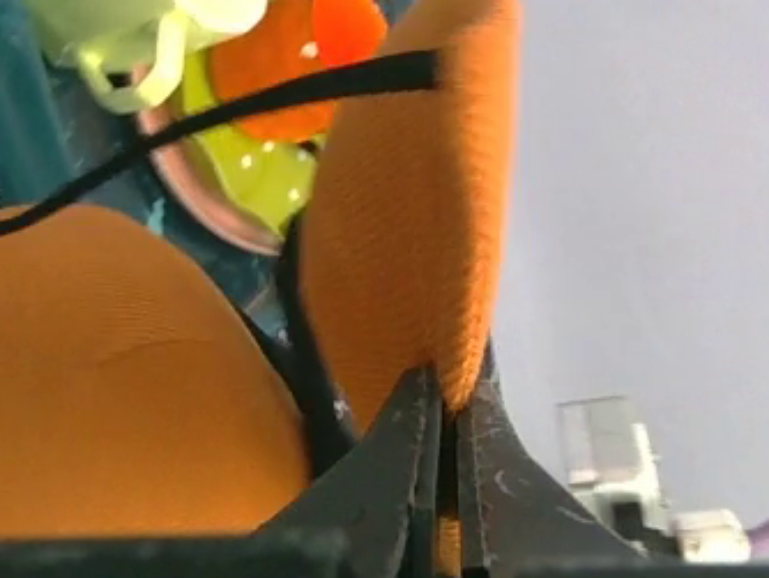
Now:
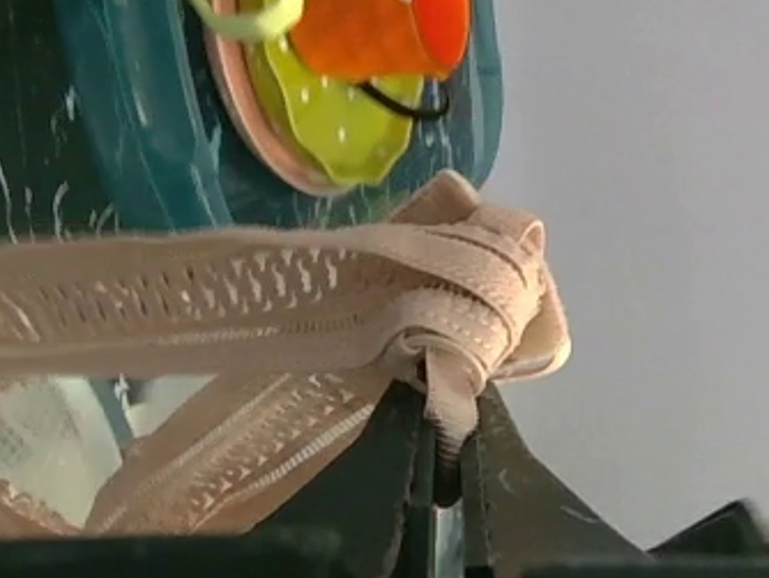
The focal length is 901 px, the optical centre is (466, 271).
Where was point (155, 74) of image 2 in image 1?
[34, 150]
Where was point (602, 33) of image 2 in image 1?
[578, 69]
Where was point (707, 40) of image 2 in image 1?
[681, 60]
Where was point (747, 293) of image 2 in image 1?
[757, 308]
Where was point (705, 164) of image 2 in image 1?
[696, 183]
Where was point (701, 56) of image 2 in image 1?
[676, 77]
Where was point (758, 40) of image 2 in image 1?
[730, 52]
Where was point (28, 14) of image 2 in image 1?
out of view
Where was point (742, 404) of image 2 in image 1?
out of view
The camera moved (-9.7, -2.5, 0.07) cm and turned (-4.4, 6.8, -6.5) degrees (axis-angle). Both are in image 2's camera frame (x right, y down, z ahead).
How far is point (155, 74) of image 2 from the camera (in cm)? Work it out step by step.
Match in image 1: (34, 150)
Lens distortion: small
Corrected for the turn = (34, 150) rotated by (4.4, -6.8, 6.5) degrees = (-92, 9)
Parallax in x = -92 - 155 = -247 px
Pixels from centre = -92 - 466 = -558 px
Depth = (focal length * move right - pixels from centre * move ahead) / parallax = (901 * (-9.7) - (-558) * 0.07) / (-247) = (-8739.7 - (-39.06)) / (-247) = -8700.64 / (-247) = 35.2 cm
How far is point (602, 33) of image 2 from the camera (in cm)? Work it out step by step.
Match in image 1: (578, 69)
Lens distortion: small
Corrected for the turn = (578, 69) rotated by (4.4, -6.8, 6.5) degrees = (498, 5)
Parallax in x = 498 - 602 = -104 px
Pixels from centre = 498 - 466 = 32 px
Depth = (focal length * move right - pixels from centre * move ahead) / parallax = (901 * (-9.7) - 32 * 0.07) / (-104) = (-8739.7 - 2.24) / (-104) = -8741.94 / (-104) = 84.1 cm
